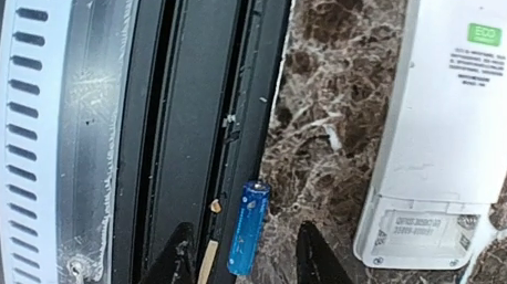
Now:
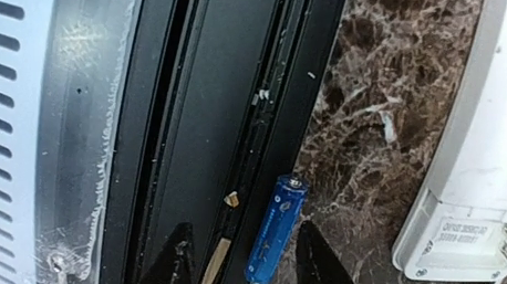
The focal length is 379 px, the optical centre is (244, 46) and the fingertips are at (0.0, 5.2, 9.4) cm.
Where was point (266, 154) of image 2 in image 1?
[237, 166]
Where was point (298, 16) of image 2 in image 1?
[252, 54]
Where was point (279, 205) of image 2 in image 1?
[246, 204]
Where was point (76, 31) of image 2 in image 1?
[83, 77]
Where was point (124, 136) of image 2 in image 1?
[124, 157]
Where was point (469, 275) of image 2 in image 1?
[427, 263]
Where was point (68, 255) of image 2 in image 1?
[84, 260]
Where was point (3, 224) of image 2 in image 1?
[30, 239]
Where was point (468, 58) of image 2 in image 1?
[395, 74]
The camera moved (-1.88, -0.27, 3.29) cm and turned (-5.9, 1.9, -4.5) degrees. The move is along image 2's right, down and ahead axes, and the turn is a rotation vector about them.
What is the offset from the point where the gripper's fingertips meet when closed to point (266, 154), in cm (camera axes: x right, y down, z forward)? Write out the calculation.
Match in image 1: (237, 166)
Lens distortion: small
Corrected for the turn = (237, 166) rotated by (5.9, -1.9, 4.5) degrees = (217, 123)
Disparity in x = 217 - 266 = -49 px
Pixels from centre = 217 - 244 = -27 px
Depth = (focal length * move right - pixels from centre * move ahead) / disparity = (379 * (-1.88) - (-27) * 3.29) / (-49) = (-712.52 - (-88.83)) / (-49) = -623.69 / (-49) = 12.7 cm
Right of the camera = (x - centre x) * depth / focal length = (266 - 244) * 12.7 / 379 = 0.7 cm
Down from the camera = (y - centre y) * depth / focal length = (154 - 46) * 12.7 / 379 = 3.6 cm
From the fingertips = (right, down, depth) - fingertips = (0.7, 3.6, 12.7) - (0.0, 5.2, 9.4) = (0.7, -1.6, 3.3) cm
Between the fingers? no
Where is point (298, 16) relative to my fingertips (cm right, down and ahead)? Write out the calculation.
Match in image 1: (252, 54)
Lens distortion: small
Corrected for the turn = (252, 54) rotated by (5.9, -1.9, 4.5) degrees = (240, 15)
Disparity in x = 240 - 298 = -58 px
Pixels from centre = 240 - 244 = -4 px
Depth = (focal length * move right - pixels from centre * move ahead) / disparity = (379 * (-1.88) - (-4) * 3.29) / (-58) = (-712.52 - (-13.16)) / (-58) = -699.36 / (-58) = 12.1 cm
Right of the camera = (x - centre x) * depth / focal length = (298 - 244) * 12.1 / 379 = 1.7 cm
Down from the camera = (y - centre y) * depth / focal length = (16 - 46) * 12.1 / 379 = -1.0 cm
From the fingertips = (right, down, depth) - fingertips = (1.7, -1.0, 12.1) - (0.0, 5.2, 9.4) = (1.7, -6.2, 2.7) cm
Between the fingers? no
